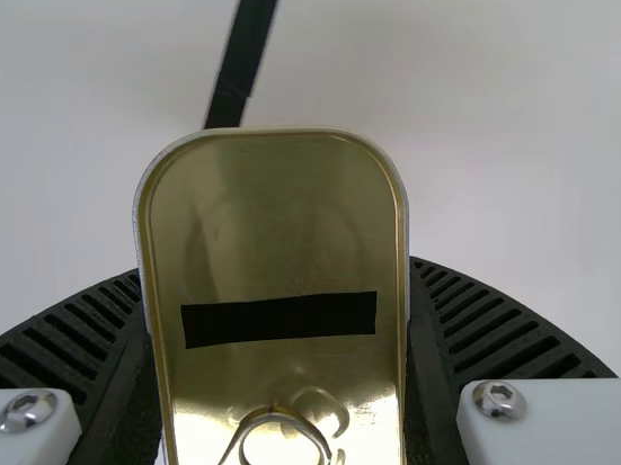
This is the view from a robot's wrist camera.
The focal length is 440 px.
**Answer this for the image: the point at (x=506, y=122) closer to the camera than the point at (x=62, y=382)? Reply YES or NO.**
NO.

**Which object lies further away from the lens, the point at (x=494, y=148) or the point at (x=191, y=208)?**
the point at (x=494, y=148)

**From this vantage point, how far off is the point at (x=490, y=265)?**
It's roughly 23.1 cm from the lens.

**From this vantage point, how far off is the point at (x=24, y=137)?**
23.4 cm from the camera.

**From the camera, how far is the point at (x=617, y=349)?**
Depth: 23.2 cm.

